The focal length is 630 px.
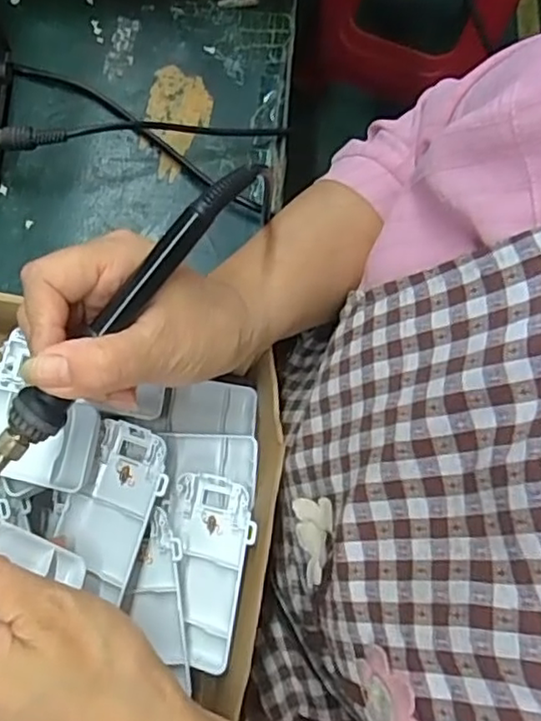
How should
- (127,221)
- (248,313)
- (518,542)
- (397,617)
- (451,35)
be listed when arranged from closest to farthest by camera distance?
(518,542), (397,617), (248,313), (127,221), (451,35)

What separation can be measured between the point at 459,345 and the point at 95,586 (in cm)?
21.3

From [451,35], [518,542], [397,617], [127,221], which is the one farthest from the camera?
[451,35]

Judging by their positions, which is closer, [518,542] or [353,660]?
[518,542]

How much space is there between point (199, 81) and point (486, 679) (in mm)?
420

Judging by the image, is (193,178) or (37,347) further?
(193,178)

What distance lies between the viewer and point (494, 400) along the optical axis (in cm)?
25.7

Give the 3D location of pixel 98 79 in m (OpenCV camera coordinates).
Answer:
(-0.135, -0.220, 0.459)

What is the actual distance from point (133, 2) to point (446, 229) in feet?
1.164

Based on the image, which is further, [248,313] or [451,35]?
[451,35]

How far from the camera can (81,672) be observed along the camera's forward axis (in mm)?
246

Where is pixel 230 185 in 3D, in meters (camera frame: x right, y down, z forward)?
(-0.019, -0.074, 0.260)

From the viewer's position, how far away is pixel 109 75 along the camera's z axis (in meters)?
0.465

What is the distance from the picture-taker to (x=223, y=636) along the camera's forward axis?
34.1 cm

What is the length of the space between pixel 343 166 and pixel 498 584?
0.248 metres

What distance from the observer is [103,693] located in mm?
248

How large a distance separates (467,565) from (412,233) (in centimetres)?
14.8

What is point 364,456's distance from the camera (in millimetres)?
296

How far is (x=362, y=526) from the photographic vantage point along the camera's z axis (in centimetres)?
29.0

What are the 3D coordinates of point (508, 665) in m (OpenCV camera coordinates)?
(0.072, 0.096, 0.230)

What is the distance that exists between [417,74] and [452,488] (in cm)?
115.5

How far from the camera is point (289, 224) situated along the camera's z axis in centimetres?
36.0

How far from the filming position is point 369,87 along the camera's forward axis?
1262mm
